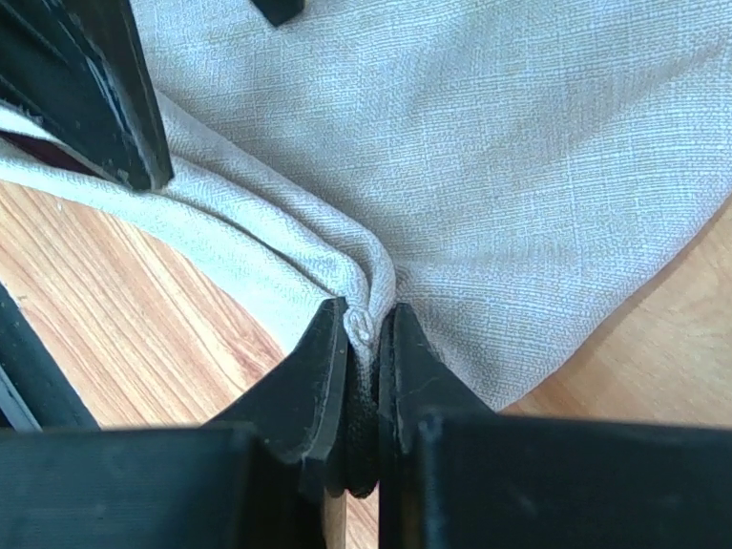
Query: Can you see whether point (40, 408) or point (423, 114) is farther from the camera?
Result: Looking at point (40, 408) and point (423, 114), the one further back is point (40, 408).
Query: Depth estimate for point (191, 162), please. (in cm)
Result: The depth of point (191, 162) is 17.2cm.
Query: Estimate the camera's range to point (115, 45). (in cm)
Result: The camera is separated from point (115, 45) by 10.0cm.
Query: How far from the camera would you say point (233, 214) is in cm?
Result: Point (233, 214) lies at roughly 16.3cm from the camera.
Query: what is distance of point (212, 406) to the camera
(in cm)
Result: The depth at point (212, 406) is 19.8cm.
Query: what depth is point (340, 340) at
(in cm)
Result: From the viewpoint of this photo, point (340, 340) is 11.7cm away.
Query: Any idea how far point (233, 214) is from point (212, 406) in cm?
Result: In the real scene, point (233, 214) and point (212, 406) are separated by 6.9cm, point to point.
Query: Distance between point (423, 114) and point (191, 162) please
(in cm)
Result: The actual distance between point (423, 114) and point (191, 162) is close to 6.6cm.
